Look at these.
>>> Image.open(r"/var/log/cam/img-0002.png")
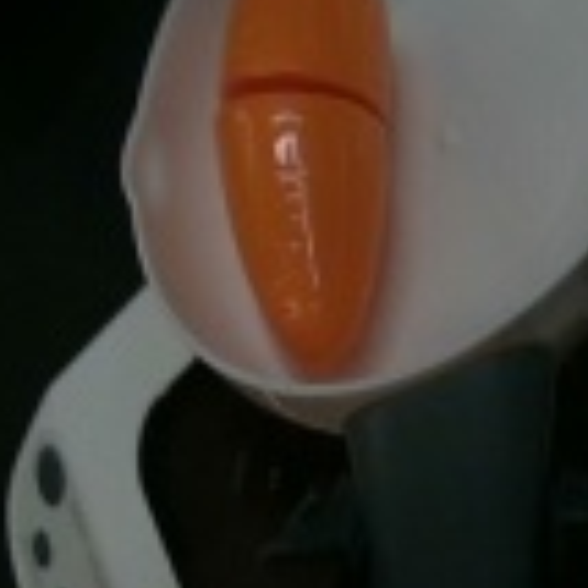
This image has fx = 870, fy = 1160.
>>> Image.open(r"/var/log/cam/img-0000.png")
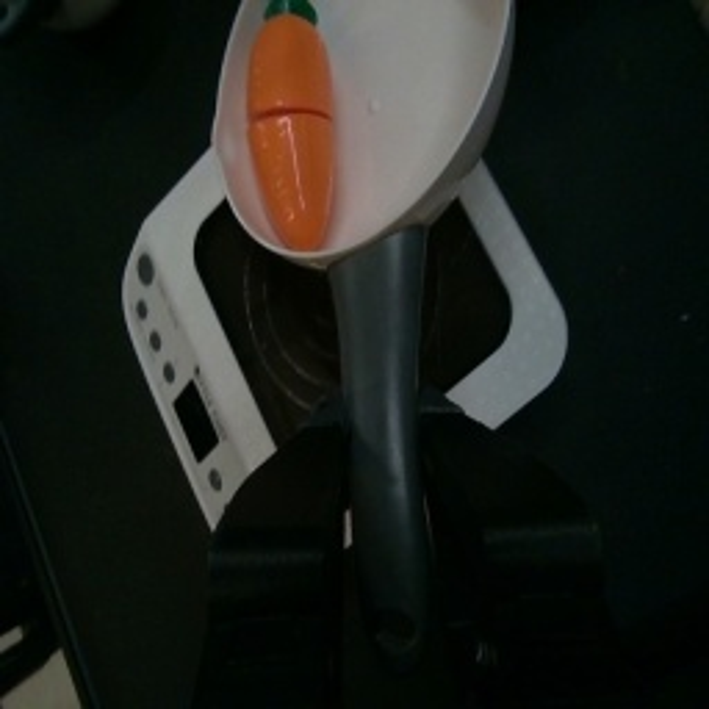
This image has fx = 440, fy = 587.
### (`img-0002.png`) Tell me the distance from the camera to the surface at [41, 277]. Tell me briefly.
Depth: 0.283 meters.

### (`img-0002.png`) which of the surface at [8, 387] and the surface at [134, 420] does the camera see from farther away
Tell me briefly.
The surface at [8, 387] is deeper.

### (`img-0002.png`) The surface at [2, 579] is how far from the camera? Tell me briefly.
About 0.270 meters from the camera.

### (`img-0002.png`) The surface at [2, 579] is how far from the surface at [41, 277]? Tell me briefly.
~0.071 meters

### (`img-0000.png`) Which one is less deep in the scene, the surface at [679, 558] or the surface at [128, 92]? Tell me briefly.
The surface at [679, 558] is in front.

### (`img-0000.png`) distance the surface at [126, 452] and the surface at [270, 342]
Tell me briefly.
The distance is about 0.105 meters.

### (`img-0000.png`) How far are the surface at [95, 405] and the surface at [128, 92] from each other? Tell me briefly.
0.142 meters or so.

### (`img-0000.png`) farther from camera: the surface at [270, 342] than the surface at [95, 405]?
nope

